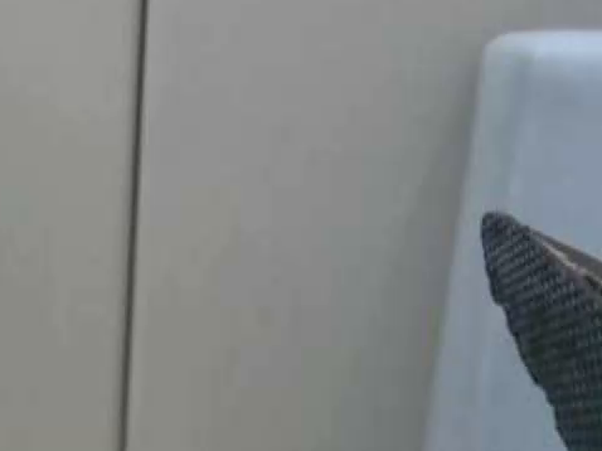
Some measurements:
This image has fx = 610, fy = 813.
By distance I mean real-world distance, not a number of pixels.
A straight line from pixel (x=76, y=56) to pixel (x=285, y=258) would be 32 cm long.
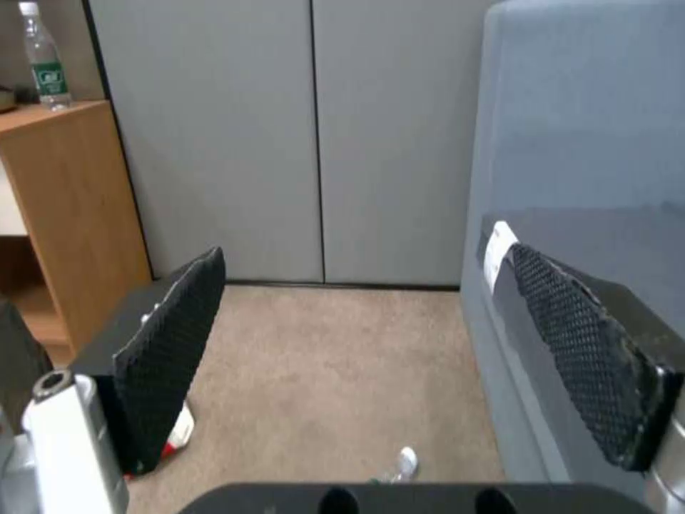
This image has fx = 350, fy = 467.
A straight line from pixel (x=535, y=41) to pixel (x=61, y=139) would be 100 cm long.
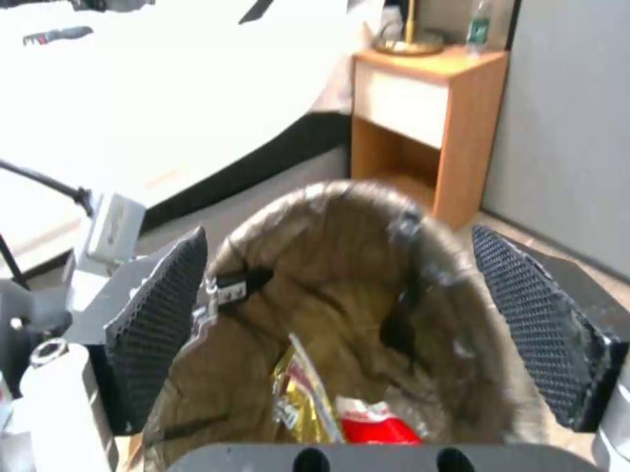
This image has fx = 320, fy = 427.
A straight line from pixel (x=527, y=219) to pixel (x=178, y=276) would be 122 cm long.
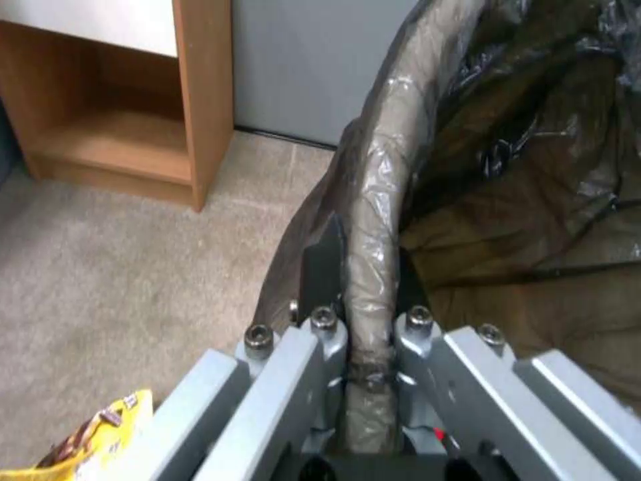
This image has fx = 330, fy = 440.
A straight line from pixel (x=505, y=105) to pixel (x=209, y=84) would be 66 cm long.
